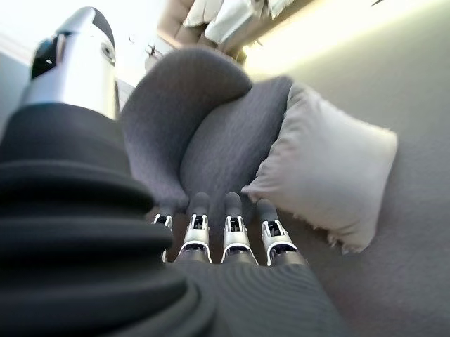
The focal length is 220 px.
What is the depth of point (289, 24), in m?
1.38
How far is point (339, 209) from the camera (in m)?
0.62
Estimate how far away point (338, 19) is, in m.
1.14
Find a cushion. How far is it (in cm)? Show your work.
Pixel: (324, 172)
Edge pixels: (303, 217), (355, 119)
Size in the image = sqrt((355 - 303)**2 + (217 - 119)**2) = 111 px
Actual size ~ 33.1 cm
Distance = focal length * actual size / size in the image = 220 * 33.1 / 111 = 65.6 cm
